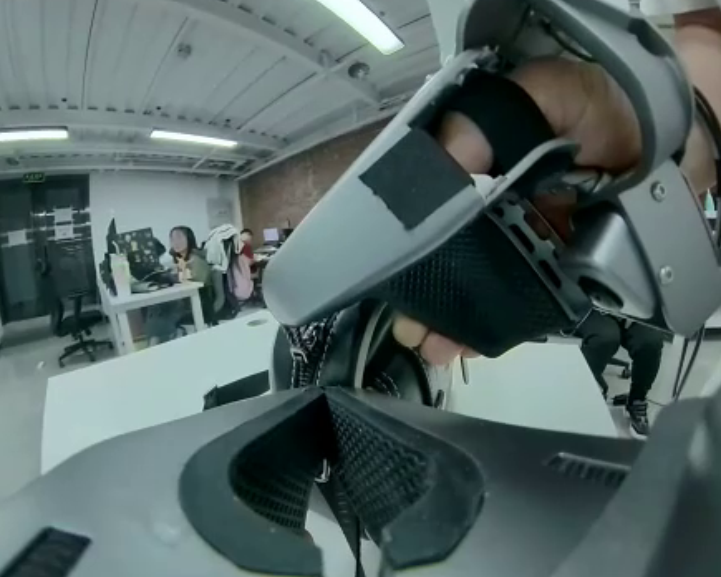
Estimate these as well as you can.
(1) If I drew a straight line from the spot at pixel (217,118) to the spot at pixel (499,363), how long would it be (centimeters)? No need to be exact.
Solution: Roughly 388 centimeters
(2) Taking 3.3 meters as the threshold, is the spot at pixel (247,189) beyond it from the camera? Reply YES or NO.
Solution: YES
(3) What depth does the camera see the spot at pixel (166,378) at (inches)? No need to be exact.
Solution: Roughly 13 inches
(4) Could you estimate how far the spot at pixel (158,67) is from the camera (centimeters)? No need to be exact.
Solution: Roughly 130 centimeters
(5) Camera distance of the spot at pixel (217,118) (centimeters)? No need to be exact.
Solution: Roughly 256 centimeters
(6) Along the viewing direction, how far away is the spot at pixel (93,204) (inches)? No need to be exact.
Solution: Roughly 92 inches
